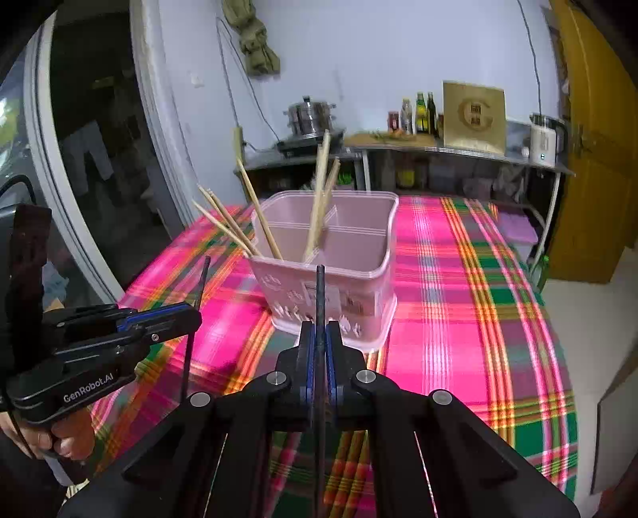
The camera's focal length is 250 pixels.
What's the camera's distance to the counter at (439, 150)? 87.6 cm.
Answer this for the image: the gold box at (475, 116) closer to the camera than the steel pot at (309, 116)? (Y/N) Y.
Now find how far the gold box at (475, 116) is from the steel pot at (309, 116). 82.5 cm.
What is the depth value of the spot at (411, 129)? 120.9 cm.
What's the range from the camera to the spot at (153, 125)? 89.8 cm.
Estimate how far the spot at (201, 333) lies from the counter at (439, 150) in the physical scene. 107.4 cm.
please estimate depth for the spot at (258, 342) 29.2 cm.
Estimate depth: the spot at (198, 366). 27.1 cm.
